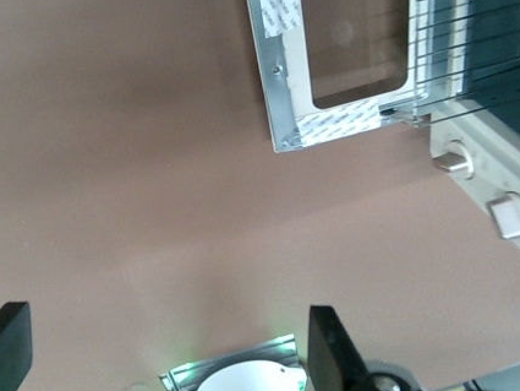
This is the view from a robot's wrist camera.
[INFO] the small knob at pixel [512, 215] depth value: 356 millimetres
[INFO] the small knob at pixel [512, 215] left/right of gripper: right
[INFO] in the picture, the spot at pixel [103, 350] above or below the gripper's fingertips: below
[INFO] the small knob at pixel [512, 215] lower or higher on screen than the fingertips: higher
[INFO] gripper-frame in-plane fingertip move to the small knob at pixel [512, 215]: right 240 millimetres, down 27 millimetres
